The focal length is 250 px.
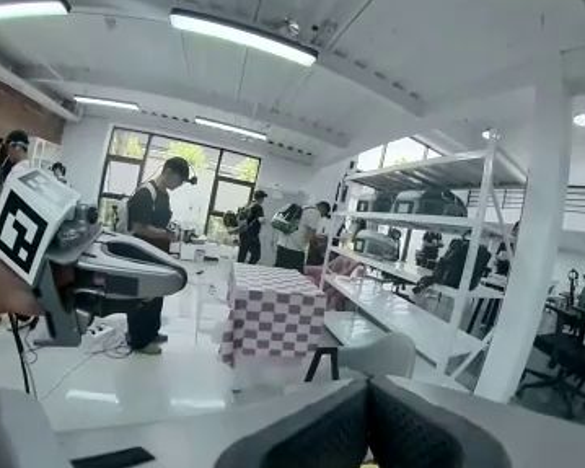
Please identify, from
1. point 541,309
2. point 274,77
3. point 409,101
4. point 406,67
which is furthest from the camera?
point 274,77

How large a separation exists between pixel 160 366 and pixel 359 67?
3.14 meters

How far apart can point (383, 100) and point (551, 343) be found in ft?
9.03

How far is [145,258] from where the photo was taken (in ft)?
0.88

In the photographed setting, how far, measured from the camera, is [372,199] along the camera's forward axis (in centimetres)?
247.2

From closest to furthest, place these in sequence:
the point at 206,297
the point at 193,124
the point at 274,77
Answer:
1. the point at 274,77
2. the point at 206,297
3. the point at 193,124

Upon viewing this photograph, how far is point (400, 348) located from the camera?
98.0cm

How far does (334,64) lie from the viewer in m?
2.14

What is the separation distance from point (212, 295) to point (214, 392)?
1.91m

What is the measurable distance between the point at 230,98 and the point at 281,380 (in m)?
3.77

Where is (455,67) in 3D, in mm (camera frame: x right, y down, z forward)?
(1323, -1549, 1650)

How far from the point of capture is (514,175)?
1.19 meters

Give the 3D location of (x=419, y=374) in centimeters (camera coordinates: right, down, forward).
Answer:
(99.1, 118.0, 165.1)

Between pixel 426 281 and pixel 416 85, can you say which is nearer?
pixel 426 281

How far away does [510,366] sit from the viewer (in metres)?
1.01

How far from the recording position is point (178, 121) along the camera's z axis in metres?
5.24

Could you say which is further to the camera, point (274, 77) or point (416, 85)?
point (274, 77)

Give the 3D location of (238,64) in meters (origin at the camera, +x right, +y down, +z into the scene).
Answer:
(-0.722, -1.950, 2.696)

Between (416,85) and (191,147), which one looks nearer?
(416,85)

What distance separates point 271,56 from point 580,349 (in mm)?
3860

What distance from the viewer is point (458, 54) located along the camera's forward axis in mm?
1485

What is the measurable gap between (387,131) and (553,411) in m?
3.59

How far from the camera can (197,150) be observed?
5.55m
